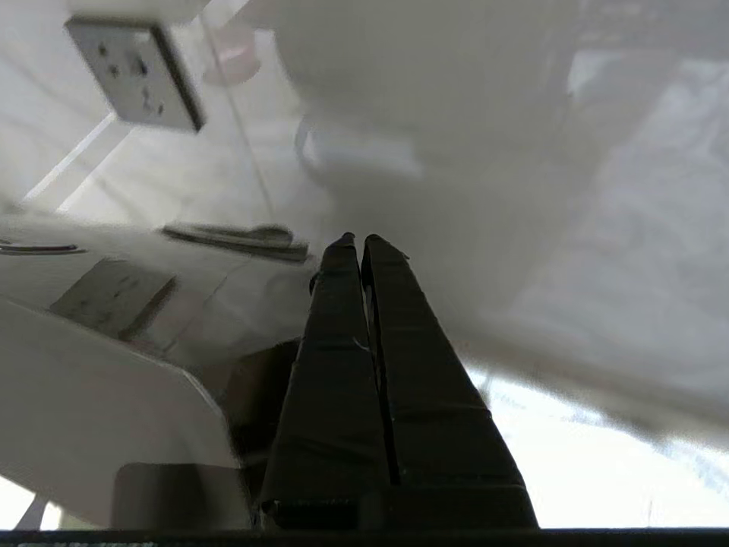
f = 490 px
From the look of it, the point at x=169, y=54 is 36 cm from the camera.
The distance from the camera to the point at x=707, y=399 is 43 cm.
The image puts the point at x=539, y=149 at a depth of 31 cm.
